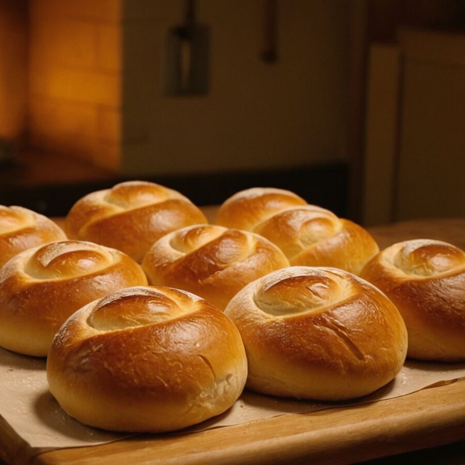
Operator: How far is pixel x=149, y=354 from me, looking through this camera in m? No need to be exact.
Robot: 0.71m
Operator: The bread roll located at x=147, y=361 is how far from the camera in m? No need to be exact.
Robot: 0.71m
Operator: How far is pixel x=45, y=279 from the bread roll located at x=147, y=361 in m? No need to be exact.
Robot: 0.13m
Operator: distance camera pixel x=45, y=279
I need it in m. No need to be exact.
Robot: 0.82m
